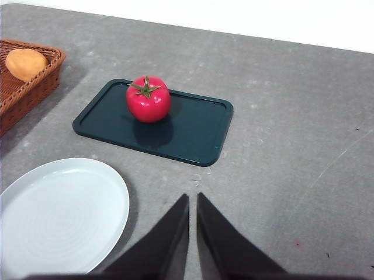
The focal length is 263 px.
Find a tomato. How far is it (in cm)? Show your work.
Location: (148, 98)
Edges: (142, 76), (153, 122)
Apparent size = √((153 - 142)² + (122 - 76)²) = 47 px
True size ≈ 8.3 cm
Depth = focal length × true size / apparent size = 263 × 8.3 / 47 = 46.4 cm
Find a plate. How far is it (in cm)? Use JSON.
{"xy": [35, 245], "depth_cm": 33.1}
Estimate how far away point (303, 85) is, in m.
0.556
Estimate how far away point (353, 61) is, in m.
0.617
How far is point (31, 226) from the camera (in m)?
0.346
